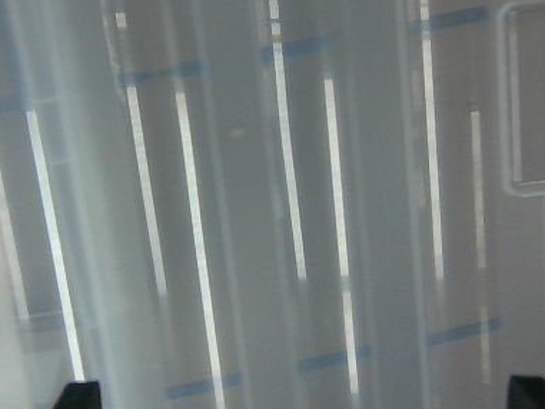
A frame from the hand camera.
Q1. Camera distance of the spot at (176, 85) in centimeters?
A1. Looks like 45.5 cm.

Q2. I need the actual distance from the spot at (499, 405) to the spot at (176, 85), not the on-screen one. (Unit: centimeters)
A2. Roughly 36.1 cm.

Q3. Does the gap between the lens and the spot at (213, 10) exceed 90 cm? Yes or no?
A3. No

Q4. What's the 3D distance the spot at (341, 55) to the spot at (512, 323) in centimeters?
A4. About 25.2 cm, straight-line.

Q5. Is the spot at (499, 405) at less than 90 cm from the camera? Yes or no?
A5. Yes

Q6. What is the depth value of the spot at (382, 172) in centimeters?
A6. Its depth is about 48.7 cm.

